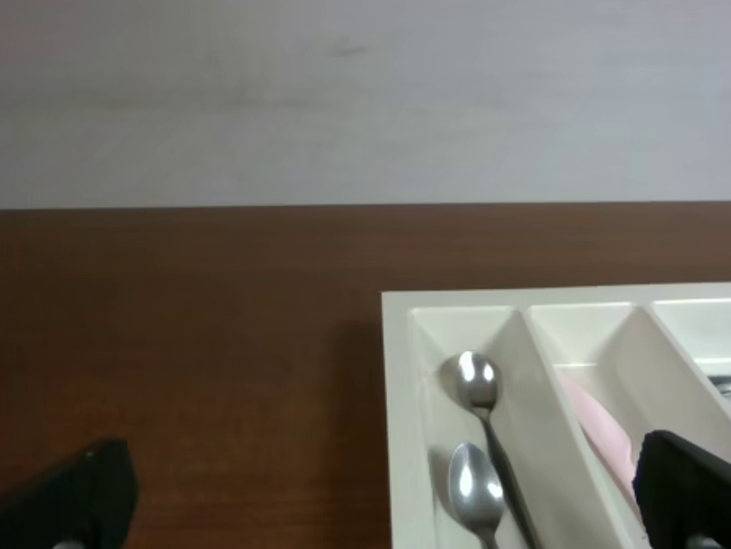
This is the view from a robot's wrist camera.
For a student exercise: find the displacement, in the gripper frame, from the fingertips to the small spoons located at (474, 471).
right by 43mm, then down by 137mm, then forward by 127mm
